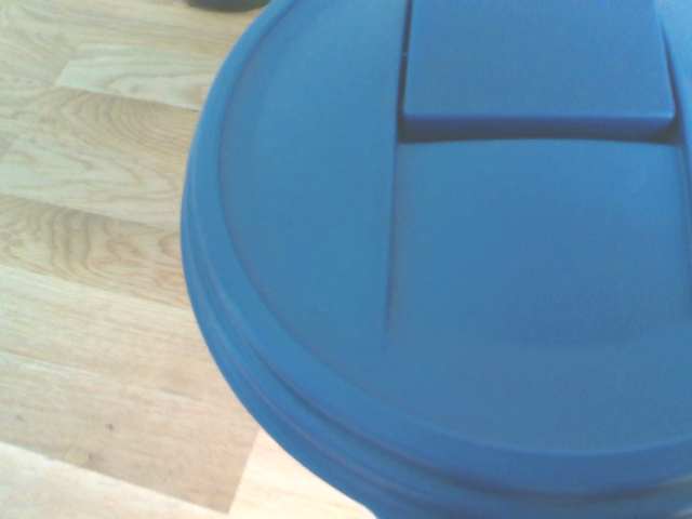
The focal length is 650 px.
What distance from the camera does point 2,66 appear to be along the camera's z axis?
527 millimetres

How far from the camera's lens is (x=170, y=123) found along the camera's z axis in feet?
1.580

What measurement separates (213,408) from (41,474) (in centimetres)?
9.7

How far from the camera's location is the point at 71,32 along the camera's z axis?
1.774 ft

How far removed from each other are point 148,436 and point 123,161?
201 millimetres

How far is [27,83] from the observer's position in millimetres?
515

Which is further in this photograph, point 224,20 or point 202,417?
point 224,20

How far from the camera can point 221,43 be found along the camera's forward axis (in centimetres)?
52.0

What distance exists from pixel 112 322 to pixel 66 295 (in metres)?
0.039

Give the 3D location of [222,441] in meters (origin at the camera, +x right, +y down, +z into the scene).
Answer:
(-0.068, 0.102, 0.359)

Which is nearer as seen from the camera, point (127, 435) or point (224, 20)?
point (127, 435)

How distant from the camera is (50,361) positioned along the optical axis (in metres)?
0.392

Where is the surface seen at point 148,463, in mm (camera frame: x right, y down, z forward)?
(-107, 113, 356)

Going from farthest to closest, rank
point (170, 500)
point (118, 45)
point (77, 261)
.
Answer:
point (118, 45) → point (77, 261) → point (170, 500)

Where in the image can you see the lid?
(486, 271)

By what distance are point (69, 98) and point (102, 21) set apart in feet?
0.281

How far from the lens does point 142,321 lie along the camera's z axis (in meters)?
0.401

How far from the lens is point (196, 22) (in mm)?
534
